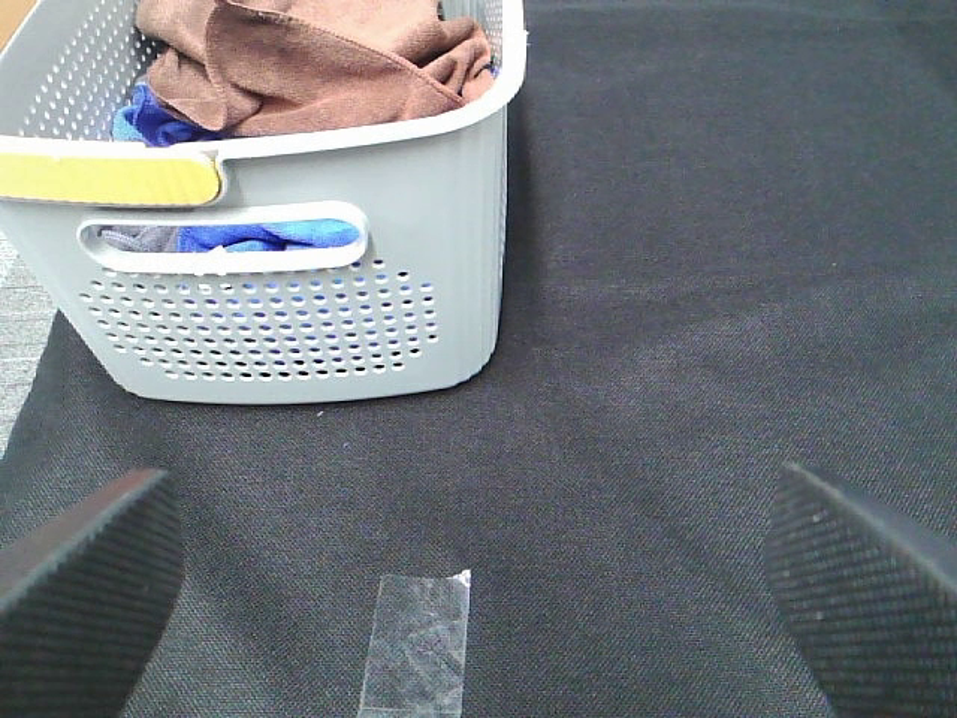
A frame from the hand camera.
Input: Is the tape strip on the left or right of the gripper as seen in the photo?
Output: left
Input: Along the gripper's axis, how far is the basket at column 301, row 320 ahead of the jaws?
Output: 24.1 centimeters
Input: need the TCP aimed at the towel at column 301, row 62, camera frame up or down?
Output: up
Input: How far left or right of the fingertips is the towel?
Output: left: 10.3 centimeters
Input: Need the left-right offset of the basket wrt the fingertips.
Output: left: 8.2 centimeters
